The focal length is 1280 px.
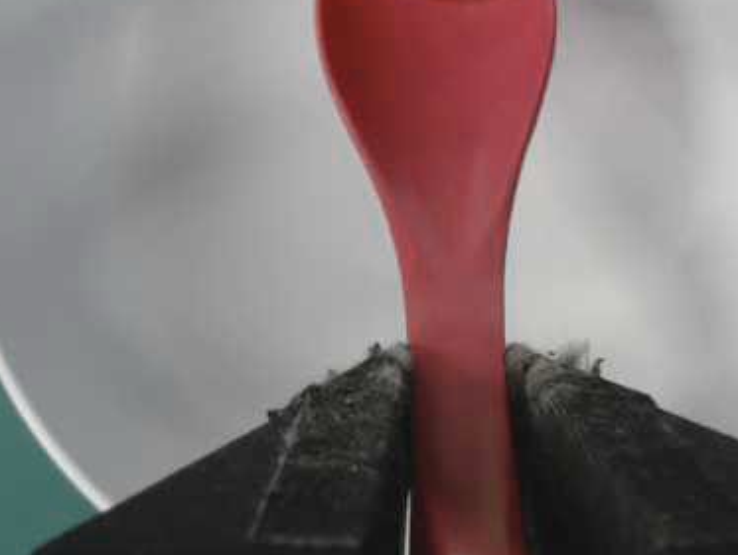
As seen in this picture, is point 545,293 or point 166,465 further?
point 545,293

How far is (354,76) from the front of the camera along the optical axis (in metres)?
0.167

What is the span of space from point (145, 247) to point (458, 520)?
110 millimetres

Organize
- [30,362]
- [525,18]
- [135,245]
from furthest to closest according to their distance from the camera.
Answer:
[135,245], [30,362], [525,18]

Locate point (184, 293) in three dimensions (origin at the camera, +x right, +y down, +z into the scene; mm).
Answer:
(-34, 3, 240)

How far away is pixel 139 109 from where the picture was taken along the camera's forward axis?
23.4 centimetres

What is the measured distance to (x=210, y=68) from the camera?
0.793ft

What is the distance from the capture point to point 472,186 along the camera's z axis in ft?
0.533

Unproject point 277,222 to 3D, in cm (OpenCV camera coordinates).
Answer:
(-1.8, -1.1, 24.8)

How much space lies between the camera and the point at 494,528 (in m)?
0.145

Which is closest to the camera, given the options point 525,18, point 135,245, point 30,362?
point 525,18

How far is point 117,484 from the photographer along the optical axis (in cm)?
20.7

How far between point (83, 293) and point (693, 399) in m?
0.106

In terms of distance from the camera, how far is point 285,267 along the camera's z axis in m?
0.247

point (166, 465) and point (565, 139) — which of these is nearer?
point (166, 465)

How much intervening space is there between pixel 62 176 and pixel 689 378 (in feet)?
0.371

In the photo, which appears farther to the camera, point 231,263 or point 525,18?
point 231,263

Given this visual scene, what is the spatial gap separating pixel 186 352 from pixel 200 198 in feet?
0.098

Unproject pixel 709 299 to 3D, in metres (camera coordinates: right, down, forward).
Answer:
(0.059, 0.004, 0.223)

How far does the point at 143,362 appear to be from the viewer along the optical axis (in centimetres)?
22.8

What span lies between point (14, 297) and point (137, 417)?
0.095 feet

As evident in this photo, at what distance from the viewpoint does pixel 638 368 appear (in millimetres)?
228

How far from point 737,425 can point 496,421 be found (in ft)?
0.214
